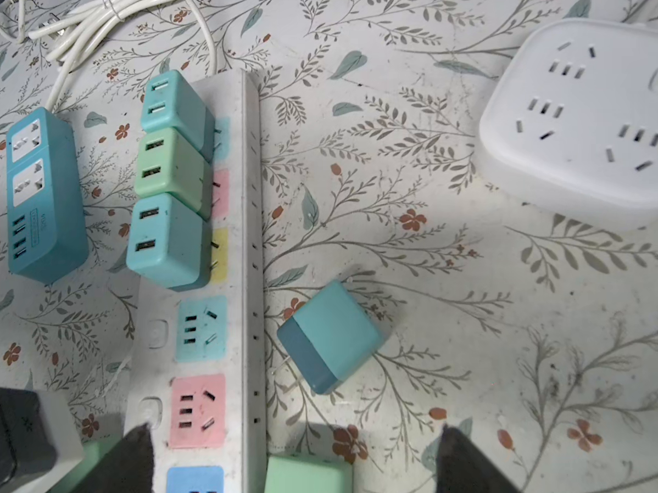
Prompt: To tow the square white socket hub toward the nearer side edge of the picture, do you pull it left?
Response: no

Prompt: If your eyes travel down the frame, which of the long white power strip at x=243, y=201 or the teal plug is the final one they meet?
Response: the teal plug

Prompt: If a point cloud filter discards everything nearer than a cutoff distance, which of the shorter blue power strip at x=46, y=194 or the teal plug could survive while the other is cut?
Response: the shorter blue power strip

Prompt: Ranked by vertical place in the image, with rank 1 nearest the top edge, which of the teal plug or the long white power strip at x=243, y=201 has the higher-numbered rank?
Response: the teal plug

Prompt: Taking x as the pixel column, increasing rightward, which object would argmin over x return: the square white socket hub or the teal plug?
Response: the teal plug

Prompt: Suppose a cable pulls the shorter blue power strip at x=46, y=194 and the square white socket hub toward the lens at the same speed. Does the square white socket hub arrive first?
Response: yes

